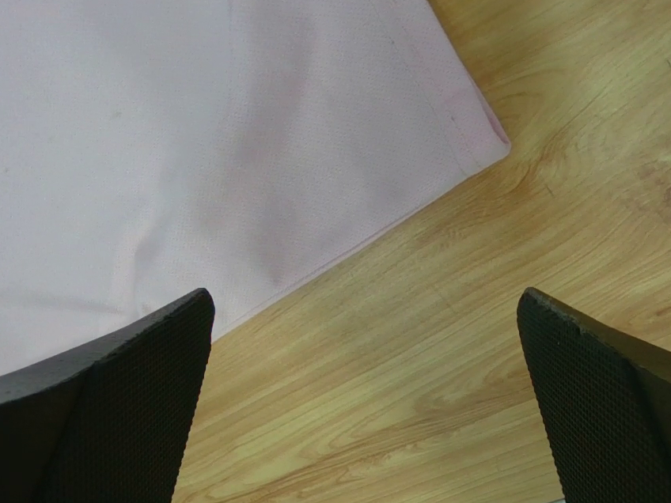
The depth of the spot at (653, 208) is 7.3in.
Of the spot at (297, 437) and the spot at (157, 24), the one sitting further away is the spot at (297, 437).
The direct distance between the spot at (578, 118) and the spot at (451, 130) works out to 1.9in.
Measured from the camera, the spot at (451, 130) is 7.8in away.
